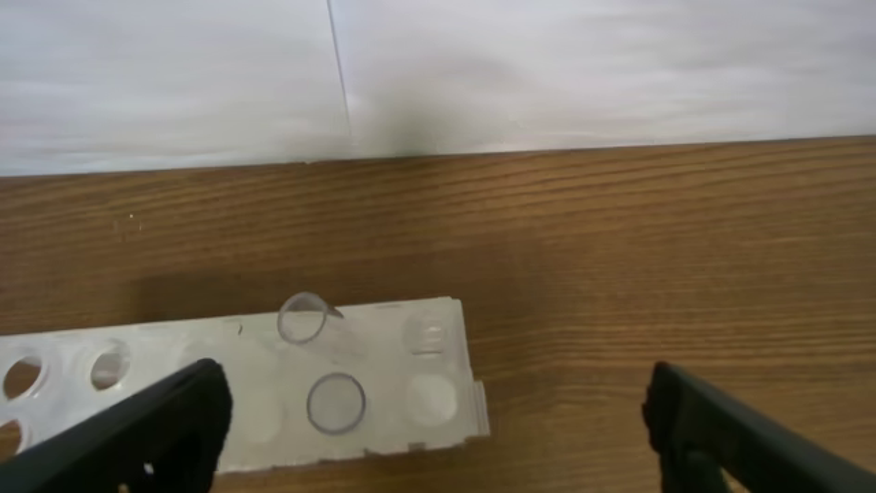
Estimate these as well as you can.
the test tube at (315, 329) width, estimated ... 19 millimetres
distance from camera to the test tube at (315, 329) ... 181 millimetres
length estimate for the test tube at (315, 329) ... 36 millimetres
